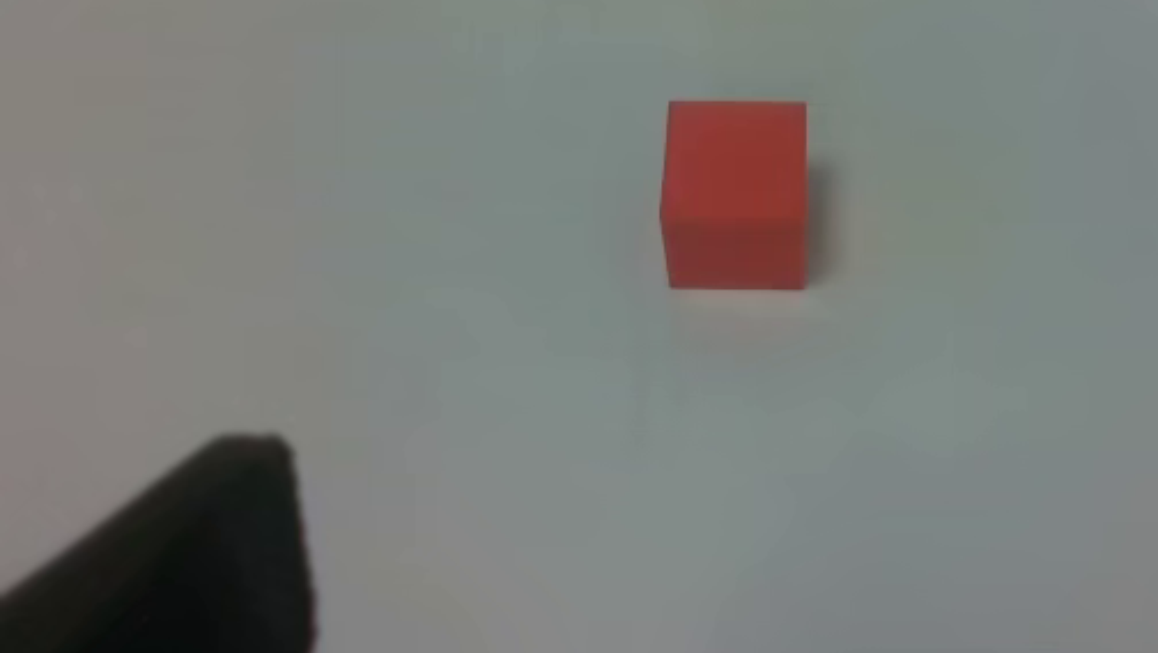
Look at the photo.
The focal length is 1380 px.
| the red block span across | 1.6 inches. |
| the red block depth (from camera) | 15.2 inches. |
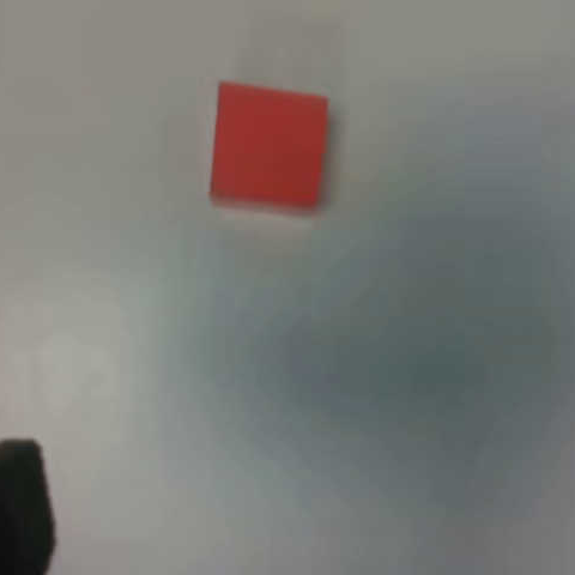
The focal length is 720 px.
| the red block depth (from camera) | 10.5 inches. |
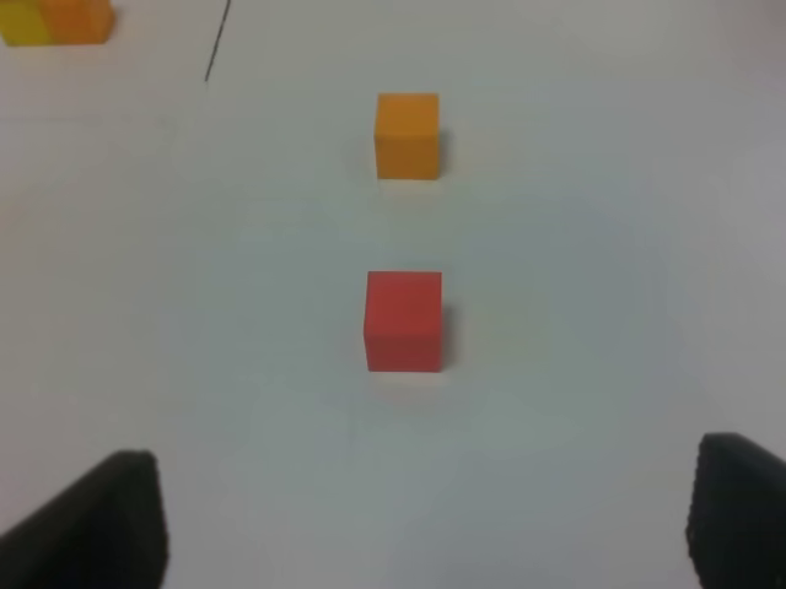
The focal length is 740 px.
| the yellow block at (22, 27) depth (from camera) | 23.4 inches. |
